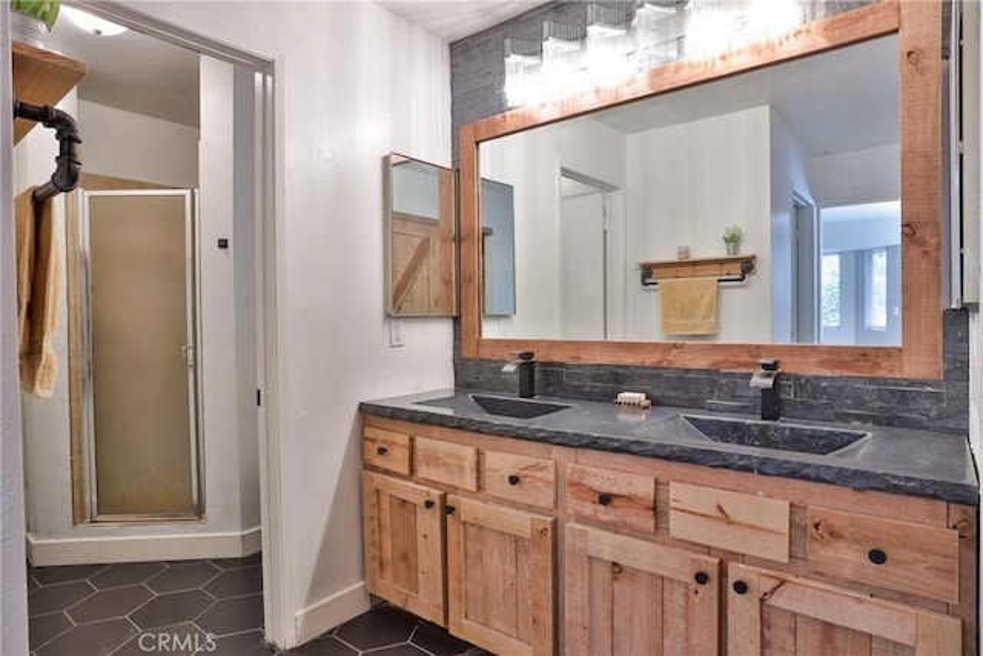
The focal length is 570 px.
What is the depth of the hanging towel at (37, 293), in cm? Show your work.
Opposite edges: (34, 187), (41, 397)
Actual span ~ 35.0 cm
Apparent span = sqrt((41 - 34)**2 + (397 - 187)**2) = 210 px
Depth = focal length * actual span / apparent span = 570 * 35.0 / 210 = 95.0 cm
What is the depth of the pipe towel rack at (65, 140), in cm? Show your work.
Opposite edges: (17, 99), (42, 203)
Actual span ~ 16.3 cm
Apparent span = sqrt((42 - 17)**2 + (203 - 99)**2) = 107 px
Depth = focal length * actual span / apparent span = 570 * 16.3 / 107 = 86.8 cm
